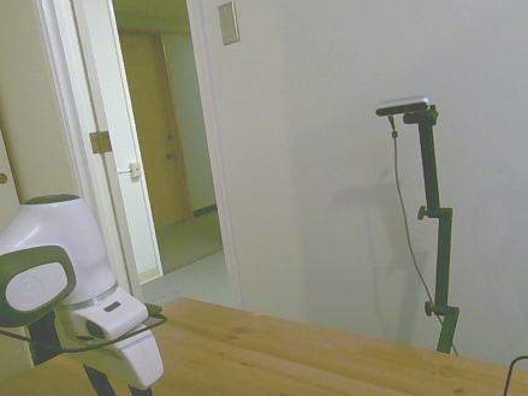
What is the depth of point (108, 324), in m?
0.574
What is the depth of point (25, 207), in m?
0.561
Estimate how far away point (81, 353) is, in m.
0.680
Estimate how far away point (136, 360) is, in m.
0.584
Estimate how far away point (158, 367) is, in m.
0.609
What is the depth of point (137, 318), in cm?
59.4
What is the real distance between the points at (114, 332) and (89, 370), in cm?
17.3
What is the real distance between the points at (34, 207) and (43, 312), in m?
0.124
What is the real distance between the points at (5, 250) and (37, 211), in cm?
6.1
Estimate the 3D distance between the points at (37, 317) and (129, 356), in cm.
11.7
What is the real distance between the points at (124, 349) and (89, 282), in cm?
9.6
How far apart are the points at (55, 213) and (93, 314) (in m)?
0.133
